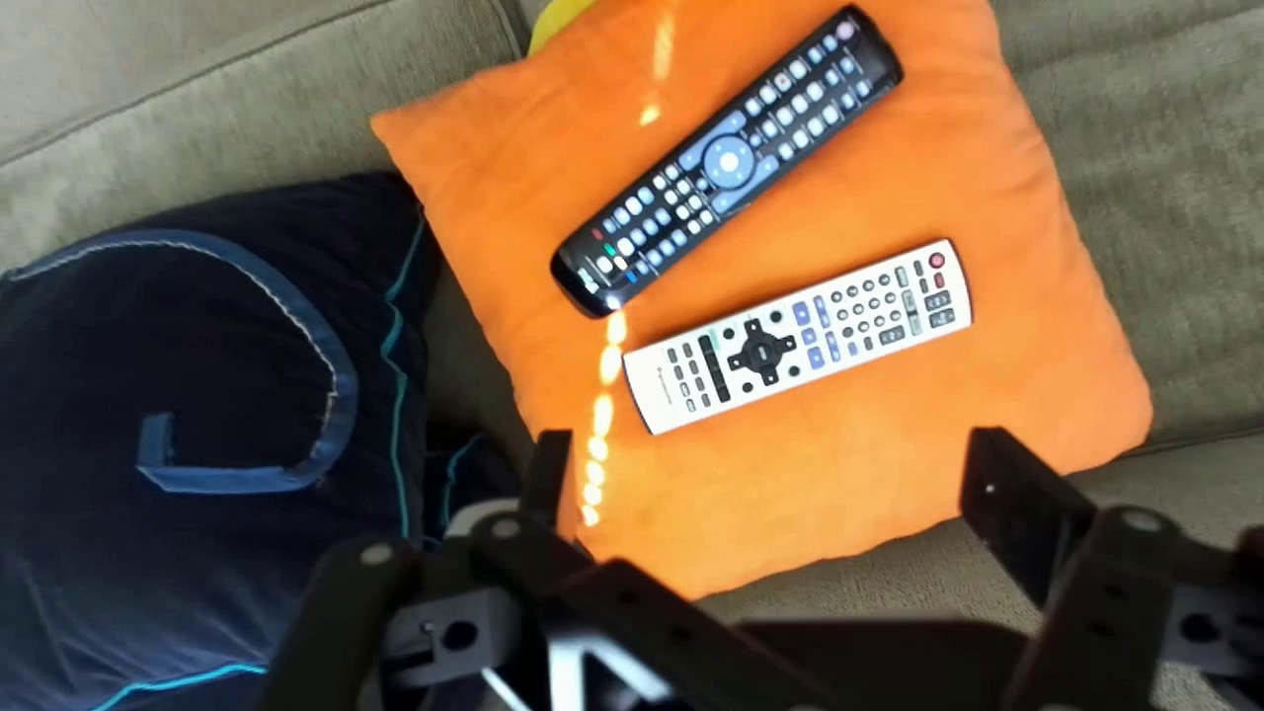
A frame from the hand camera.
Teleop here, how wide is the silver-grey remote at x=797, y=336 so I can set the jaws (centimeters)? About 5.0 centimeters
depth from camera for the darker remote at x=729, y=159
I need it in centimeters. About 37.8 centimeters
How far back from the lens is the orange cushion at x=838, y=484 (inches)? About 16.8 inches
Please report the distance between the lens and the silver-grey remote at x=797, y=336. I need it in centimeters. About 40.0 centimeters
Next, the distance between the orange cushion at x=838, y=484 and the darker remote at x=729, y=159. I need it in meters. About 0.198 meters
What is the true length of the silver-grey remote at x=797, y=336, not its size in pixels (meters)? About 0.194 meters
